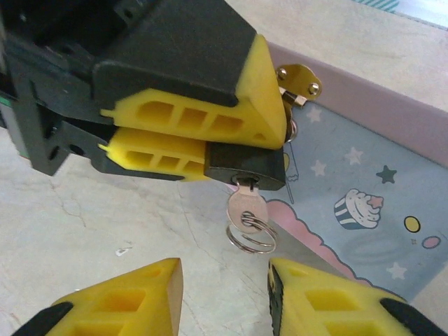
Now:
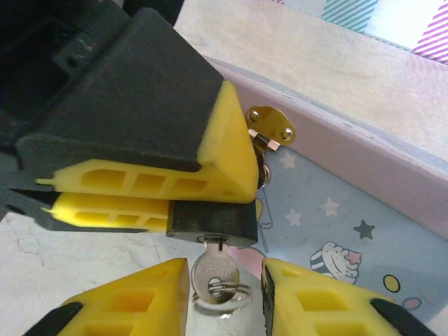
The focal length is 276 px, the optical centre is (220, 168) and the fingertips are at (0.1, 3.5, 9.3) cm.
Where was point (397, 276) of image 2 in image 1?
[417, 216]
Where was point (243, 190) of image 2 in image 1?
[273, 132]
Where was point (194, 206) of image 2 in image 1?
[228, 148]
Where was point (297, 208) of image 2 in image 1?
[322, 159]
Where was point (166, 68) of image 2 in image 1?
[208, 19]
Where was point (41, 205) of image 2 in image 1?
[99, 141]
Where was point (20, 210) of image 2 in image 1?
[80, 149]
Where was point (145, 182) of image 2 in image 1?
[189, 119]
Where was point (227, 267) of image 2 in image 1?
[258, 205]
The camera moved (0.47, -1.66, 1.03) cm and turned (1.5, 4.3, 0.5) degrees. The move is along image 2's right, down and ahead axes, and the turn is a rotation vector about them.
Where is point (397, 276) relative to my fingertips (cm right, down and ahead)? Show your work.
In image 1: (417, 216)
Lens distortion: small
Without the rotation = (417, 216) rotated by (-1.5, -4.3, -0.5) degrees = (389, 219)
Shift in y = 219 - 276 = -57 px
Pixels from centre = 219 - 168 = 51 px
Depth = (focal length · move down - pixels from centre · move ahead) / shift = (276 · (-1.66) - 51 · 1.03) / (-57) = (-458.16 - 52.53) / (-57) = -510.69 / (-57) = 9.0 cm
Right of the camera = (x - centre x) · depth / focal length = (397 - 220) · 9.0 / 276 = 5.8 cm
Down from the camera = (y - centre y) · depth / focal length = (276 - 168) · 9.0 / 276 = 3.5 cm
From the fingertips = (right, down, depth) - fingertips = (5.8, 3.5, 9.0) - (0.1, 3.5, 9.3) = (5.7, 0.0, -0.3) cm
Between the fingers? no
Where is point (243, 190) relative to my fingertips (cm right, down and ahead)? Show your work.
In image 1: (273, 132)
Lens distortion: small
Without the rotation = (273, 132) rotated by (-1.5, -4.3, -0.5) degrees = (251, 139)
Shift in y = 139 - 190 = -51 px
Pixels from centre = 139 - 168 = -29 px
Depth = (focal length · move down - pixels from centre · move ahead) / shift = (276 · (-1.66) - (-29) · 1.03) / (-51) = (-458.16 - (-29.87)) / (-51) = -428.29 / (-51) = 8.4 cm
Right of the camera = (x - centre x) · depth / focal length = (243 - 220) · 8.4 / 276 = 0.7 cm
Down from the camera = (y - centre y) · depth / focal length = (190 - 168) · 8.4 / 276 = 0.7 cm
From the fingertips = (right, down, depth) - fingertips = (0.7, 0.7, 8.4) - (0.1, 3.5, 9.3) = (0.6, -2.8, -0.9) cm
Between the fingers? no
